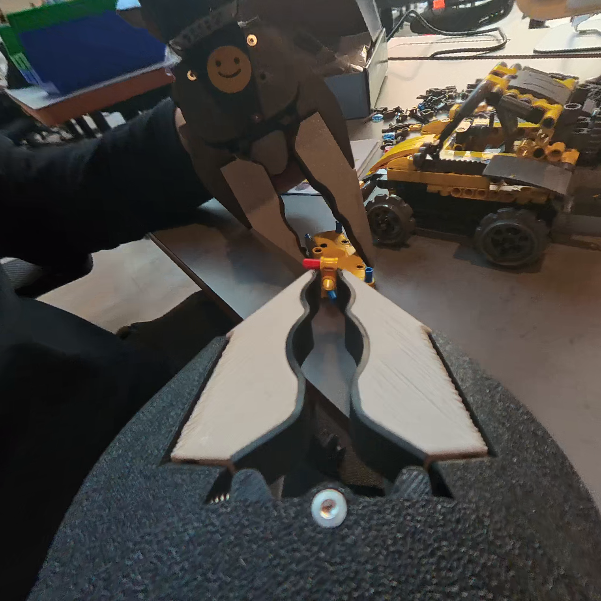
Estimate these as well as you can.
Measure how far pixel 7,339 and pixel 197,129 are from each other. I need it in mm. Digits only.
161

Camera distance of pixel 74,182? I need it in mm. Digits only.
331

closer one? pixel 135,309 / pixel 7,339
pixel 7,339

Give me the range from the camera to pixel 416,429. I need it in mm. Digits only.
66

